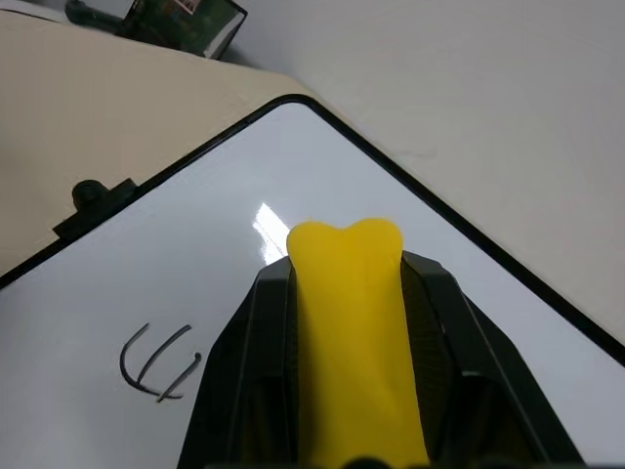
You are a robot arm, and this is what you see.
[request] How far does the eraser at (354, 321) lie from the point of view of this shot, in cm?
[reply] 8.9 centimetres.
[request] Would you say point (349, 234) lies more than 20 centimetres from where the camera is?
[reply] No.
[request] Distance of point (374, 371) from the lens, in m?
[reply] 0.083 metres.
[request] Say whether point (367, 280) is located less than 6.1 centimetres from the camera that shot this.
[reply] No.
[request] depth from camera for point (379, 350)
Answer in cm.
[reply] 8.6 centimetres.
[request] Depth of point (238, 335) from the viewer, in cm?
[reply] 6.9 centimetres.
